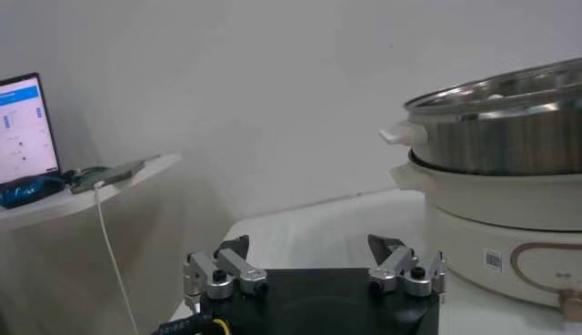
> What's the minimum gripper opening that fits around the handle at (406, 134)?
Somewhere near 5.8 centimetres.
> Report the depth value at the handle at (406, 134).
Estimated at 36.1 centimetres.
